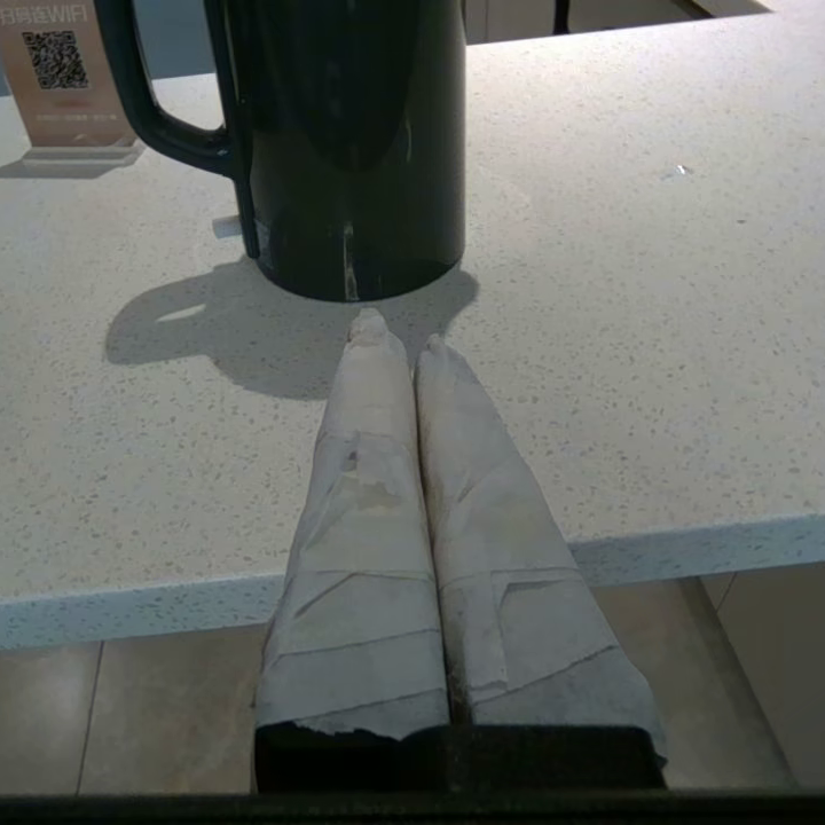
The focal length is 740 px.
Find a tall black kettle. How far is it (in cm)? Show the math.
Pixel: (336, 147)
Edges: (156, 150), (463, 150)
Span in the image = 463 - 156 = 307 px
Real span ≈ 17.2 cm
Distance from the camera = focal length · real span / span in the image = 740 · 17.2 / 307 = 41.5 cm
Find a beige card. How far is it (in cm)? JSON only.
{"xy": [86, 112], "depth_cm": 59.8}
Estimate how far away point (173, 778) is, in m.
1.07
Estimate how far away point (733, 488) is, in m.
0.33
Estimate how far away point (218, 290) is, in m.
0.47
